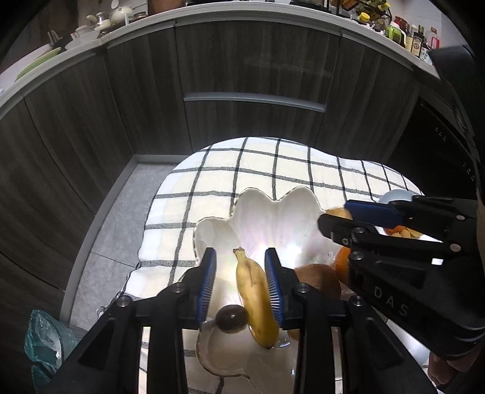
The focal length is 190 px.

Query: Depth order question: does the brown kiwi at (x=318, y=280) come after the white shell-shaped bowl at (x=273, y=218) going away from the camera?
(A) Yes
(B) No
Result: (B) No
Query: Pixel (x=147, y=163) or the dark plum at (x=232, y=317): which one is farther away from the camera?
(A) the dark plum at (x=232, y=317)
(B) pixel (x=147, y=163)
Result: (B) pixel (x=147, y=163)
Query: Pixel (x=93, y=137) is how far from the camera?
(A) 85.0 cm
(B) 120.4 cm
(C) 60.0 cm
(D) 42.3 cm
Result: (C) 60.0 cm
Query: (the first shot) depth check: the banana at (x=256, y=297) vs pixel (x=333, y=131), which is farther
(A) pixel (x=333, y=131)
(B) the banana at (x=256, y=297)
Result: (A) pixel (x=333, y=131)
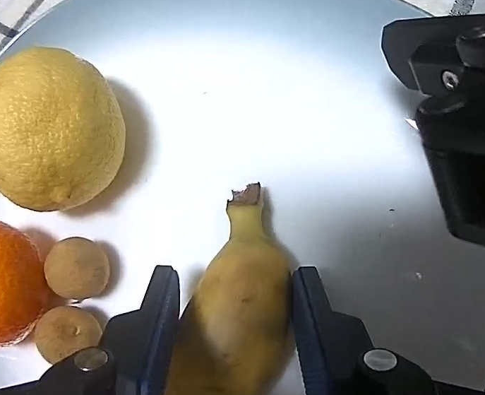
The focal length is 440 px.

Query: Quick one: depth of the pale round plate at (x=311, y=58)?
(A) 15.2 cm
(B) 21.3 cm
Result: (A) 15.2 cm
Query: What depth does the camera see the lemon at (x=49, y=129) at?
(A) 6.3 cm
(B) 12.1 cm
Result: (B) 12.1 cm
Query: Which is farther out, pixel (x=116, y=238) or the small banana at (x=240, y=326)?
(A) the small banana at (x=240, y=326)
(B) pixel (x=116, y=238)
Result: (B) pixel (x=116, y=238)
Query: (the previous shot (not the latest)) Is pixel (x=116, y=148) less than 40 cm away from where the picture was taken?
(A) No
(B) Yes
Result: (A) No
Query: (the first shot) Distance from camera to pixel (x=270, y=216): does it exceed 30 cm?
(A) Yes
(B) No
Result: (B) No
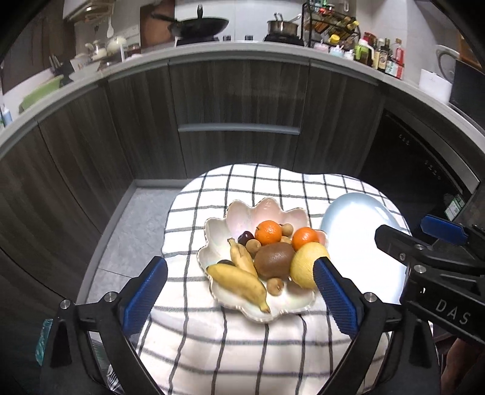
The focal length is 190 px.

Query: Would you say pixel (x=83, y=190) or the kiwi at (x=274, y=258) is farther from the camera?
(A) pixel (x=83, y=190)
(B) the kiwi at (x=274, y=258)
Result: (A) pixel (x=83, y=190)
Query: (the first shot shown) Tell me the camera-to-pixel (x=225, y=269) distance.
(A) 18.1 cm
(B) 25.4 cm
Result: (A) 18.1 cm
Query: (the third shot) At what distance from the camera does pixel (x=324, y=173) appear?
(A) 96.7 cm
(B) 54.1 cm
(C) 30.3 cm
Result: (A) 96.7 cm
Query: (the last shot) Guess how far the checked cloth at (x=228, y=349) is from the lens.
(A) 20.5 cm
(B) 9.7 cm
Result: (A) 20.5 cm
